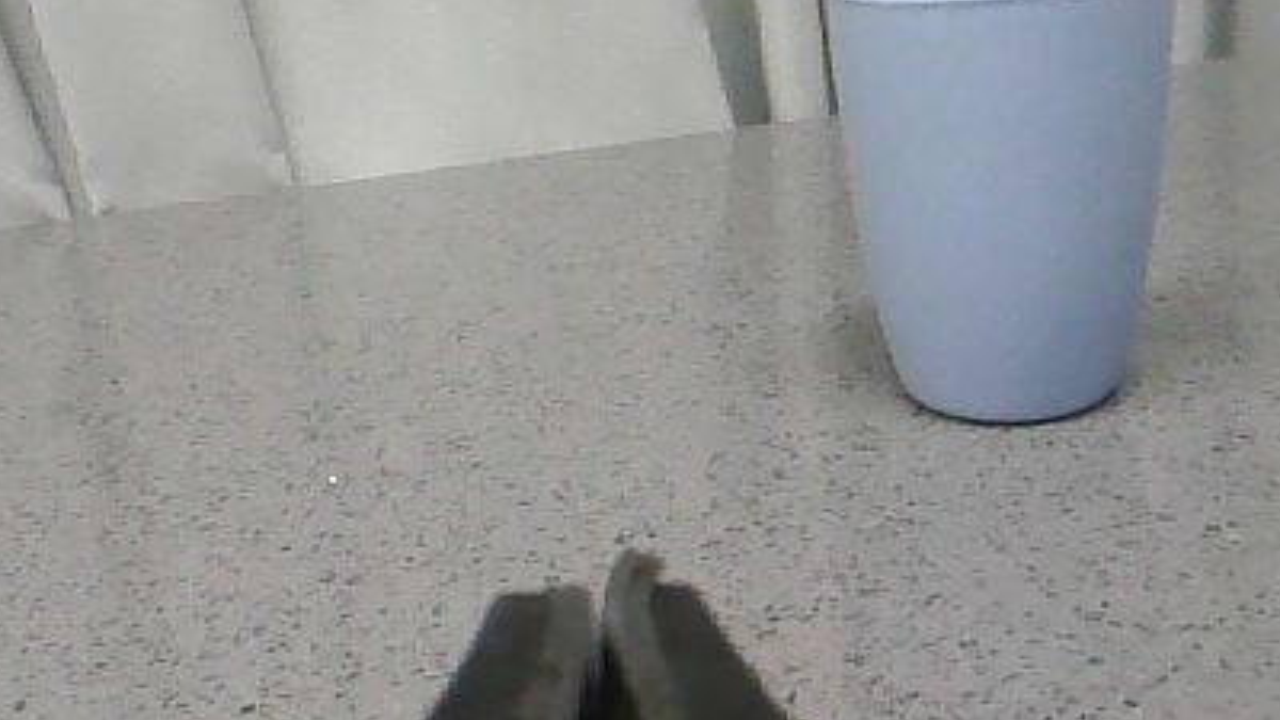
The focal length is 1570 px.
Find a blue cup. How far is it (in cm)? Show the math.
Position in the image: (1006, 68)
Edge pixels: (852, 179), (1156, 179)
Apparent size = 1156 - 852 = 304 px
Real size ~ 6.8 cm
Depth = focal length * real size / apparent size = 1570 * 6.8 / 304 = 35.1 cm
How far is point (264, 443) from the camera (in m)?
0.42
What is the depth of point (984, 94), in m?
0.34
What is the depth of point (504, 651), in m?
0.10
